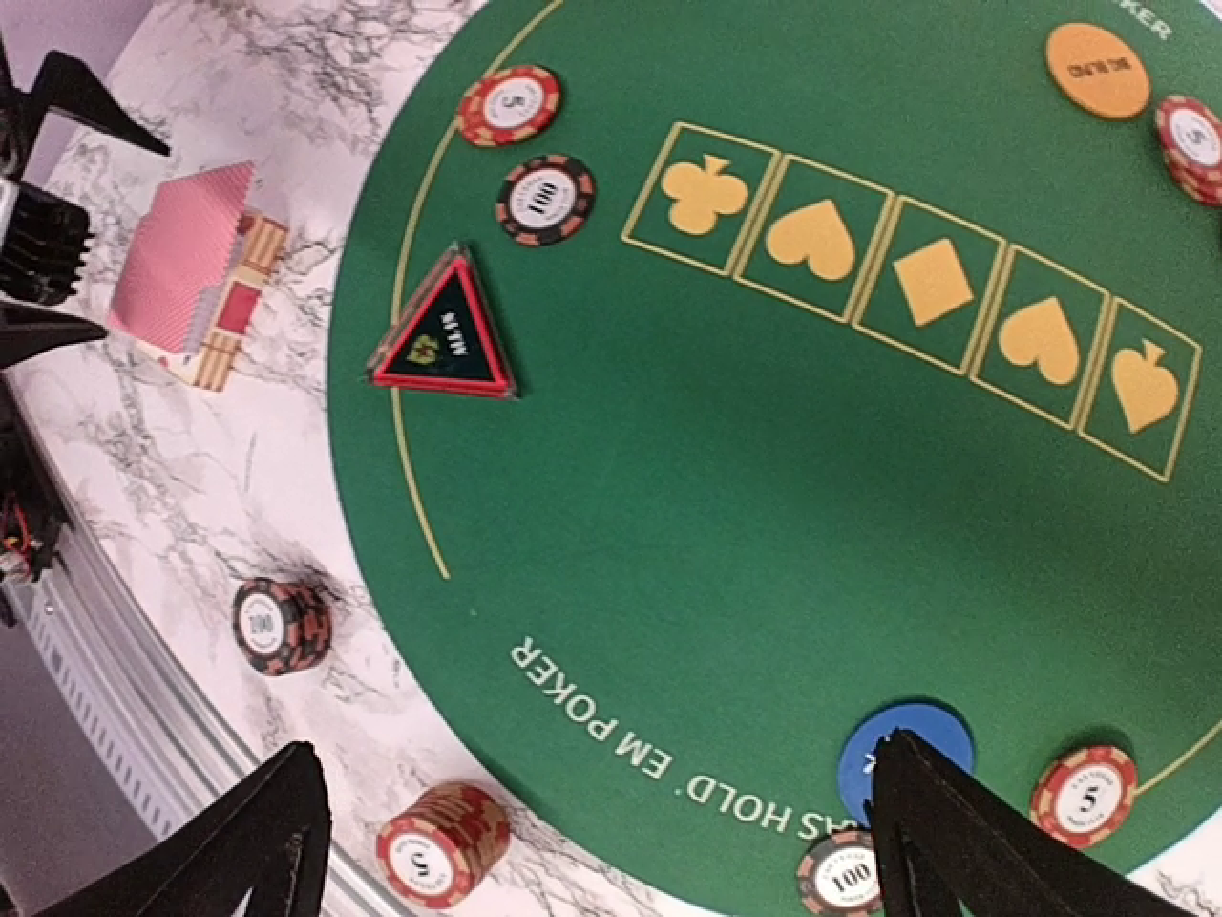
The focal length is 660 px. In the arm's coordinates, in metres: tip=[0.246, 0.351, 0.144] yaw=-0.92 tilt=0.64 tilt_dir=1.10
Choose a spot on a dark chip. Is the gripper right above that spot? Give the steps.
Dark chip: at (545, 197)
Spot straight below the gripper: (714, 645)
Error right in the image ≈ -0.059 m
Error up in the image ≈ 0.168 m
Image right, in the arm's axes = (cos(yaw), sin(yaw)) = (cos(-0.92), sin(-0.92)) = (0.606, -0.796)
Image up, in the arm's axes = (-sin(yaw), cos(yaw)) = (0.796, 0.606)
Move = error right · image right + error up · image up = -0.059 · (0.606, -0.796) + 0.168 · (0.796, 0.606) = (0.098, 0.149) m
Goal = tip + move = (0.246, 0.351) + (0.098, 0.149) = (0.344, 0.500) m
Distance to move = √(0.098² + 0.149²) = 0.178 m
Lined up (within 0.02 m)? 0.178 ≥ 0.02, so no
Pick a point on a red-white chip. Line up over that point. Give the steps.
Red-white chip: at (506, 106)
Spot straight below the gripper: (714, 645)
Error right in the image ≈ -0.076 m
Error up in the image ≈ 0.217 m
Image right, in the arm's axes = (cos(yaw), sin(yaw)) = (cos(-0.92), sin(-0.92)) = (0.606, -0.796)
Image up, in the arm's axes = (-sin(yaw), cos(yaw)) = (0.796, 0.606)
Move = error right · image right + error up · image up = -0.076 · (0.606, -0.796) + 0.217 · (0.796, 0.606) = (0.127, 0.192) m
Goal = tip + move = (0.246, 0.351) + (0.127, 0.192) = (0.373, 0.543) m
Distance to move = √(0.127² + 0.192²) = 0.230 m
Lined up before moving (within 0.02 m)? 0.230 ≥ 0.02, so no
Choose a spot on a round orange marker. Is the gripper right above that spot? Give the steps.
Round orange marker: at (1098, 67)
Spot straight below the gripper: (714, 645)
Error right in the image ≈ 0.179 m
Error up in the image ≈ 0.218 m
Image right, in the arm's axes = (cos(yaw), sin(yaw)) = (cos(-0.92), sin(-0.92)) = (0.606, -0.796)
Image up, in the arm's axes = (-sin(yaw), cos(yaw)) = (0.796, 0.606)
Move = error right · image right + error up · image up = 0.179 · (0.606, -0.796) + 0.218 · (0.796, 0.606) = (0.282, -0.010) m
Goal = tip + move = (0.246, 0.351) + (0.282, -0.010) = (0.528, 0.341) m
Distance to move = √(0.282² + (-0.010)²) = 0.282 m
Lined up (within 0.02 m)? 0.282 ≥ 0.02, so no
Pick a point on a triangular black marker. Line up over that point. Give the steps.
Triangular black marker: at (442, 329)
Spot straight below the gripper: (714, 645)
Error right in the image ≈ -0.102 m
Error up in the image ≈ 0.118 m
Image right, in the arm's axes = (cos(yaw), sin(yaw)) = (cos(-0.92), sin(-0.92)) = (0.606, -0.796)
Image up, in the arm's axes = (-sin(yaw), cos(yaw)) = (0.796, 0.606)
Move = error right · image right + error up · image up = -0.102 · (0.606, -0.796) + 0.118 · (0.796, 0.606) = (0.032, 0.153) m
Goal = tip + move = (0.246, 0.351) + (0.032, 0.153) = (0.278, 0.504) m
Distance to move = √(0.032² + 0.153²) = 0.156 m
Lined up before moving (within 0.02 m)? 0.156 ≥ 0.02, so no
